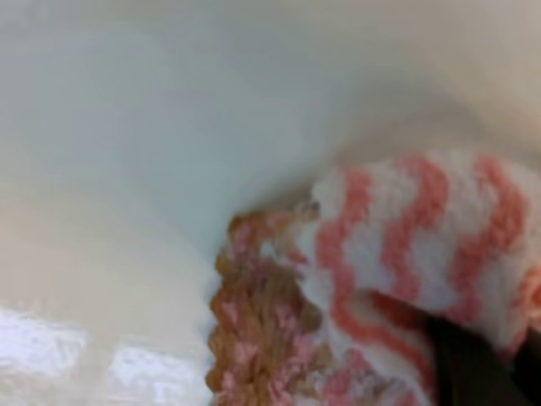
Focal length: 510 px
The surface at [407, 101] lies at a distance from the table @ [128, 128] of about 5.9 centimeters.
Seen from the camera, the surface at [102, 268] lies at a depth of 12.1 centimeters.
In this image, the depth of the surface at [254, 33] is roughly 10.2 centimeters.
